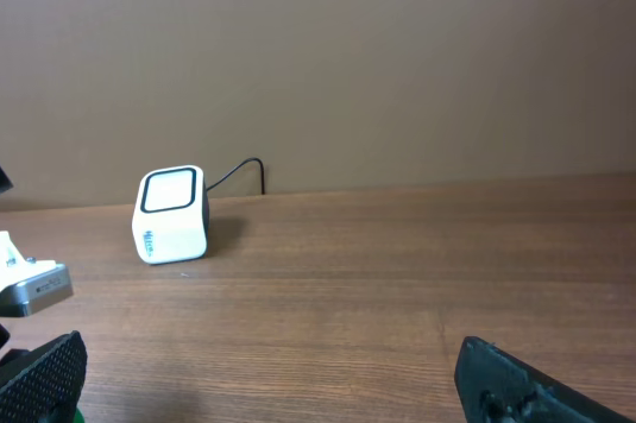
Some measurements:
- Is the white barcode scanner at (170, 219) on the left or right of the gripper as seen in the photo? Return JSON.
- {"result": "left"}
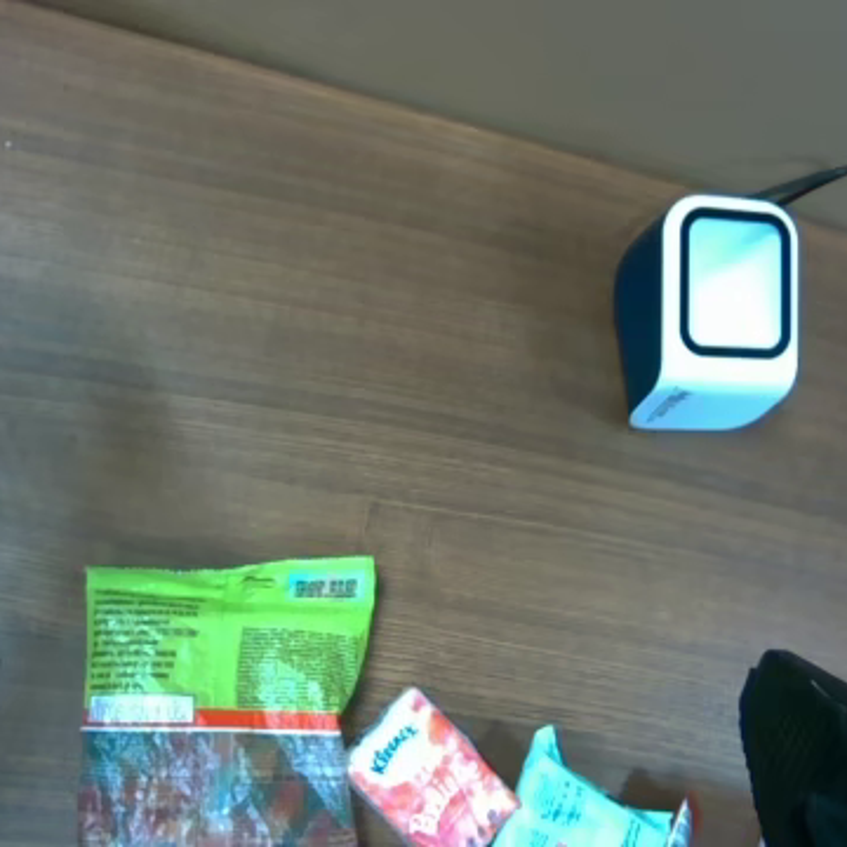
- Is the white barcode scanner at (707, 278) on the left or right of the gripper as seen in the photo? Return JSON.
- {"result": "right"}
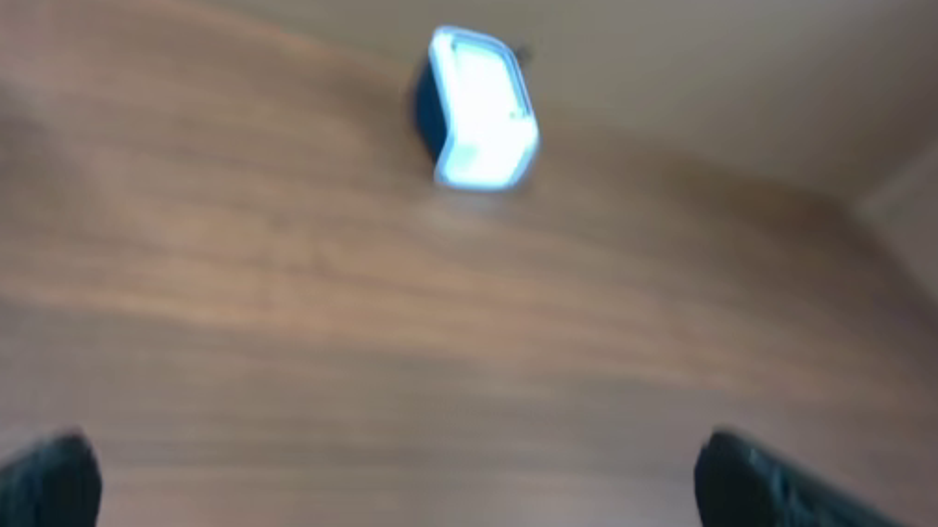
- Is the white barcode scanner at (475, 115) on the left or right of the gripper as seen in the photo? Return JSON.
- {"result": "right"}
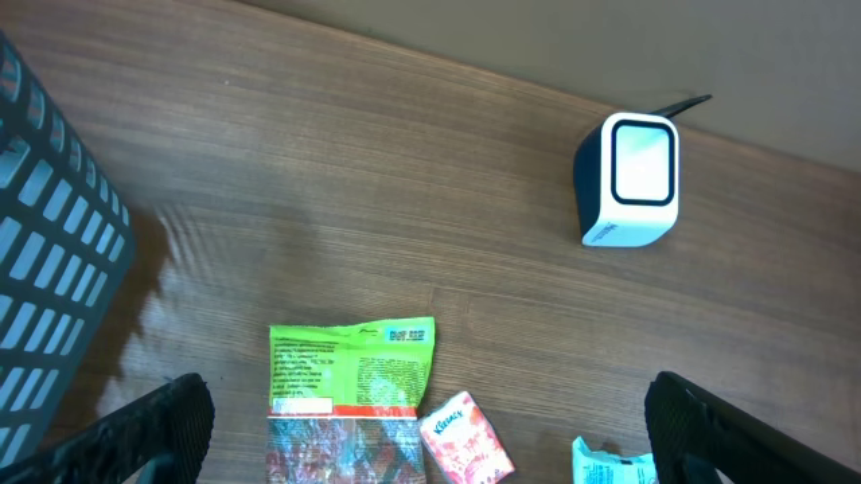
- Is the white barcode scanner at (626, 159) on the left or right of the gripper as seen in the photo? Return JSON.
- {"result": "right"}
